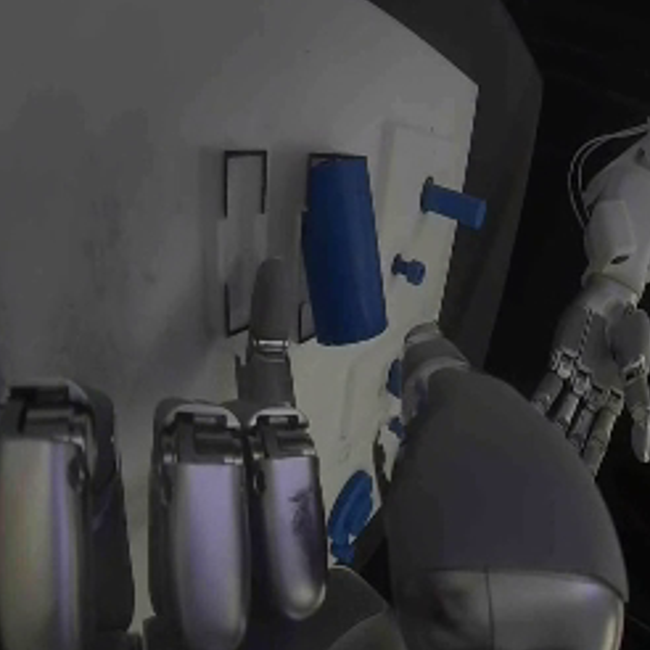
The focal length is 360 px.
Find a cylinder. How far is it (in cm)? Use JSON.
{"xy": [342, 247], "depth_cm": 13.9}
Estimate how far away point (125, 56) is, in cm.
8.0
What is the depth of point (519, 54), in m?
0.351
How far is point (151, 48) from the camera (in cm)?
8.5
